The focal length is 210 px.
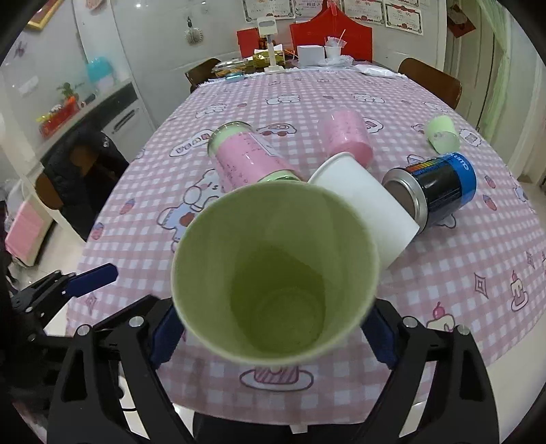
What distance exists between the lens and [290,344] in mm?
133

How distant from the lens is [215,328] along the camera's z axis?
8.2 centimetres

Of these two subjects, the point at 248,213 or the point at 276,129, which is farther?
the point at 276,129

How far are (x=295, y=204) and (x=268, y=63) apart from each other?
2.866 ft

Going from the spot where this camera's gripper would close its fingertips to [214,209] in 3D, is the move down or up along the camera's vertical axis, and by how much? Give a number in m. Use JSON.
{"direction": "up", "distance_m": 0.043}

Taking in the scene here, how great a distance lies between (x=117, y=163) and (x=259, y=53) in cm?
82.9

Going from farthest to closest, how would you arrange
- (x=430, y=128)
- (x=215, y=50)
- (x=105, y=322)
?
(x=215, y=50) > (x=430, y=128) > (x=105, y=322)

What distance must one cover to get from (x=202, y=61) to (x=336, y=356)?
144.9 cm

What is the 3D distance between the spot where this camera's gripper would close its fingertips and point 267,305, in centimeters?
3.5

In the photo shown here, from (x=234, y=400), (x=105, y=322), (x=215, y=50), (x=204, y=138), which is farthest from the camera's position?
(x=215, y=50)

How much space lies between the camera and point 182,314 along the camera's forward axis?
0.065m

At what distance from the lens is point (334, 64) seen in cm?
59.5

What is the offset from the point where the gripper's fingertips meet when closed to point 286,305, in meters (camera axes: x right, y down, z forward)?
(0.010, 0.026, 0.021)

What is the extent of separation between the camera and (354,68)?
1.932 ft

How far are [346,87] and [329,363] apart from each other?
59.8 centimetres

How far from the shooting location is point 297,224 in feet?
0.372

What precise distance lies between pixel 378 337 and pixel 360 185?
0.111m

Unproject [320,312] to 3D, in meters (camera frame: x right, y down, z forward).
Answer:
(0.035, 0.066, 0.142)

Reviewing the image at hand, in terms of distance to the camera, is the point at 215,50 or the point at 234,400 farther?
the point at 215,50

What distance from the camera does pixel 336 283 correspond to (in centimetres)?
11.4

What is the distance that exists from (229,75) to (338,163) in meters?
0.701

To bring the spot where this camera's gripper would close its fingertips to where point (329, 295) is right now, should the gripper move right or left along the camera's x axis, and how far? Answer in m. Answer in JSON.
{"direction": "right", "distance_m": 0.036}

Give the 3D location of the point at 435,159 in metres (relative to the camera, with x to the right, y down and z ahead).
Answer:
(0.166, -0.064, 0.159)

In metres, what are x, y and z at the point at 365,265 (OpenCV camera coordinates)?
(0.036, 0.017, 0.075)

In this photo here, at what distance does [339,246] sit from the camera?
0.331 feet

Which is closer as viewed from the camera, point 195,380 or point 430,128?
point 195,380

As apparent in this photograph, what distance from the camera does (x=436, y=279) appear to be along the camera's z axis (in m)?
0.150
